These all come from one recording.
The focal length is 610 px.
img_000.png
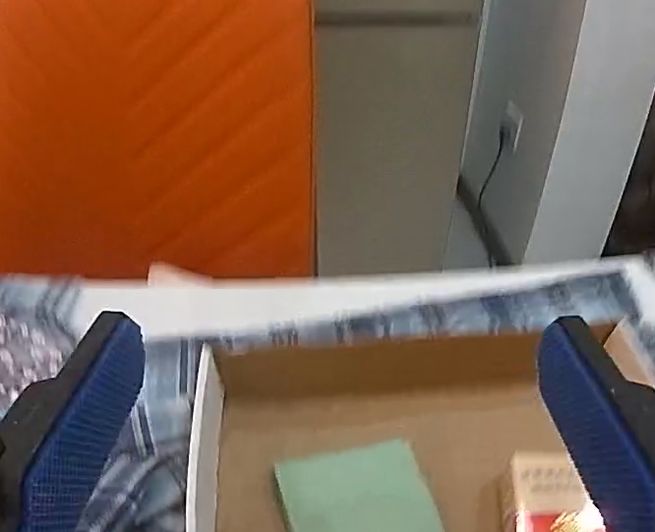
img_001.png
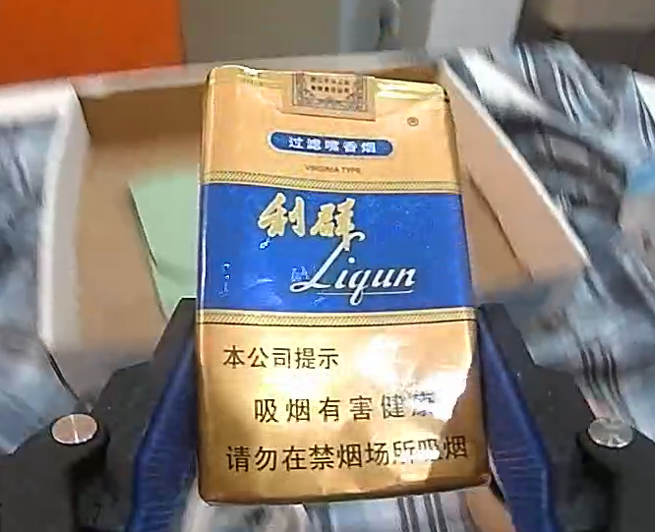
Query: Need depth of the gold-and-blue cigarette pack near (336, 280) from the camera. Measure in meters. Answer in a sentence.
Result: From the look of it, the gold-and-blue cigarette pack near (336, 280) is 0.107 m from the camera.
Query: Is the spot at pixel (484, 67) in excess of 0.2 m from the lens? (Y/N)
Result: Y
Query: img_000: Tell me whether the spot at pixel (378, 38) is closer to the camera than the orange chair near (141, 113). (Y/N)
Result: N
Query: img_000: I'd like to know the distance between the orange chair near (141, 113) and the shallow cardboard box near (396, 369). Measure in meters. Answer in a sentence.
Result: Measured point to point, the orange chair near (141, 113) and the shallow cardboard box near (396, 369) are 0.358 m apart.
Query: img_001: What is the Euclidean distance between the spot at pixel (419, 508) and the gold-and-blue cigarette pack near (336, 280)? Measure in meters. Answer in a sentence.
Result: Measured point to point, the spot at pixel (419, 508) and the gold-and-blue cigarette pack near (336, 280) are 0.151 m apart.
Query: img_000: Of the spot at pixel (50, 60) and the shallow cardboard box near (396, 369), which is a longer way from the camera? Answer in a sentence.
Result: Of the spot at pixel (50, 60) and the shallow cardboard box near (396, 369), the one farther from the camera is the spot at pixel (50, 60).
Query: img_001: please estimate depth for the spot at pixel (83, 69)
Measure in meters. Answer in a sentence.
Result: The depth at the spot at pixel (83, 69) is 0.570 m.
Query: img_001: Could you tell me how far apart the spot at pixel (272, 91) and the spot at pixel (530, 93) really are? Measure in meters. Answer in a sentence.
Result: The straight-line distance between the spot at pixel (272, 91) and the spot at pixel (530, 93) is 0.398 m.
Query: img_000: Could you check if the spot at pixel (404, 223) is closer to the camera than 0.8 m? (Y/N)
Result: N
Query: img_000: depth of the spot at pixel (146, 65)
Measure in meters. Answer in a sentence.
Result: Relative to the camera, the spot at pixel (146, 65) sits at a depth of 0.516 m.
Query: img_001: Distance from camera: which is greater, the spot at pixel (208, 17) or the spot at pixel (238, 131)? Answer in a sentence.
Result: When the spot at pixel (208, 17) and the spot at pixel (238, 131) are compared by camera distance, the farther is the spot at pixel (208, 17).
